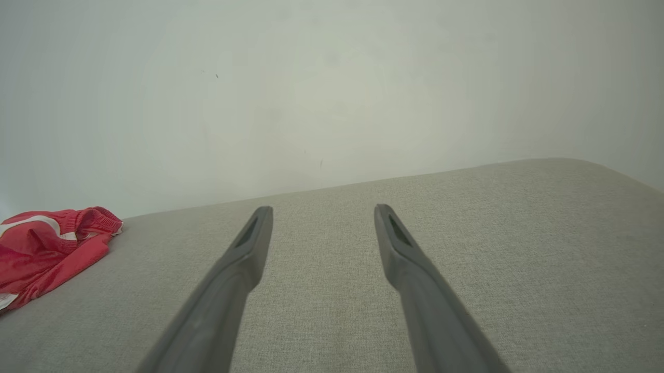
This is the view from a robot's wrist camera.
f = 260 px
Can you tell if pixel column 227, row 73 is closer to the camera than pixel column 98, row 211? Return JSON.
=> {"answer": false}
Tell which is farther away: pixel column 535, row 215 or pixel column 607, row 124. Return JSON.
=> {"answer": "pixel column 607, row 124"}
Find the depth of pixel column 426, row 142. Report lengths in inches. Round it. Return JSON.
=> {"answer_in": 23}
